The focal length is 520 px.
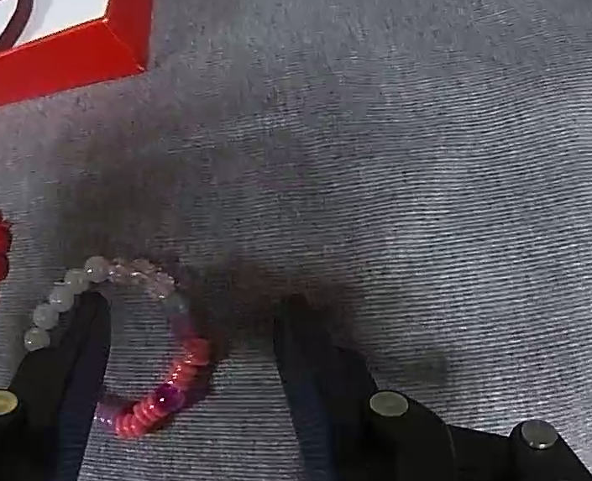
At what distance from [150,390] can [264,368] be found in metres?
0.031

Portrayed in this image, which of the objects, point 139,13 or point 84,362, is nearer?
point 84,362

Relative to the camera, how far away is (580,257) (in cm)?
12.4

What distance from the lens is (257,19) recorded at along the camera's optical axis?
165mm

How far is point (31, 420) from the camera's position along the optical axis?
7.5cm

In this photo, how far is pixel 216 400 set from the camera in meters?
0.129

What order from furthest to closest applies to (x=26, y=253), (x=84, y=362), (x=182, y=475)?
1. (x=26, y=253)
2. (x=182, y=475)
3. (x=84, y=362)

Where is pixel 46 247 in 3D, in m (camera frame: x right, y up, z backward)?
(-0.078, -0.004, -0.150)

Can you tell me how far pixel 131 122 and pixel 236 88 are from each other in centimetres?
3.7

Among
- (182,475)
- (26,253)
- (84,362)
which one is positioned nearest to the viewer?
(84,362)

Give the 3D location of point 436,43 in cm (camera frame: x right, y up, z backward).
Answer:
(4.7, 6.0, -15.2)

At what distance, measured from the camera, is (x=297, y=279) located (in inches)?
5.31

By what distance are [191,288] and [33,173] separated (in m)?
0.075

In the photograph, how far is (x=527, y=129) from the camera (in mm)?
137

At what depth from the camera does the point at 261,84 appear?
15.6 cm

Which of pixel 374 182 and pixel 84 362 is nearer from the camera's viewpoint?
pixel 84 362

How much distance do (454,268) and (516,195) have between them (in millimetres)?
27

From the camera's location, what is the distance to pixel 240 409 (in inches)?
5.02

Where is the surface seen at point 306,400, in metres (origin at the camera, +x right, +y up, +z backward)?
(0.003, -0.030, -0.094)

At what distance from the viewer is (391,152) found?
0.142m

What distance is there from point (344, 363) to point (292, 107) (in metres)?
0.083

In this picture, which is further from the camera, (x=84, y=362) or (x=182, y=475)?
(x=182, y=475)

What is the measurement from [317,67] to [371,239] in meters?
0.058
